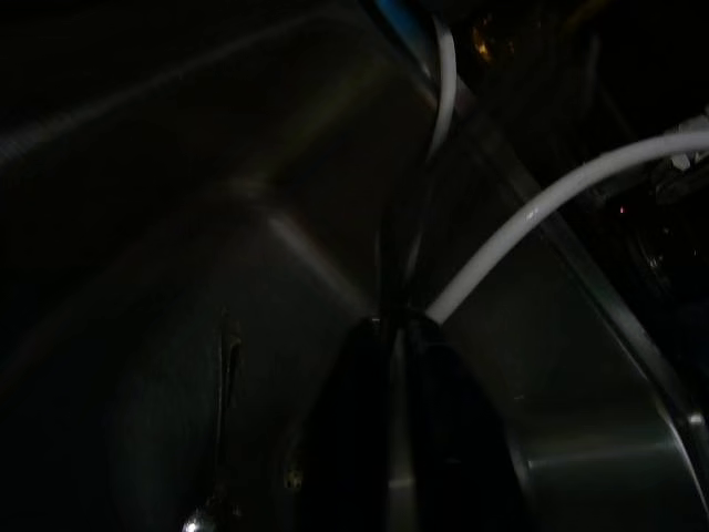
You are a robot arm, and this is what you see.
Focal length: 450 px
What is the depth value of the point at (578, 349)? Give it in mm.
394
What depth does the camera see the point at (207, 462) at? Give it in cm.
29
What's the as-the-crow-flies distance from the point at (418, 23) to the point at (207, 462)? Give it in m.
0.32
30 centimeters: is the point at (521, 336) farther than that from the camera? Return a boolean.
true
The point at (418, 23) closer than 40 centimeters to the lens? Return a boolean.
true
